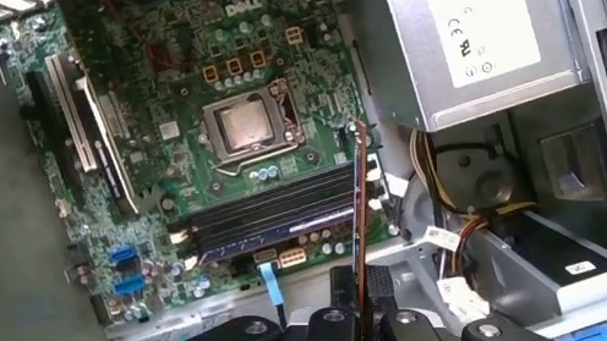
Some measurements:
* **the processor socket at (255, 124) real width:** 0.047 metres
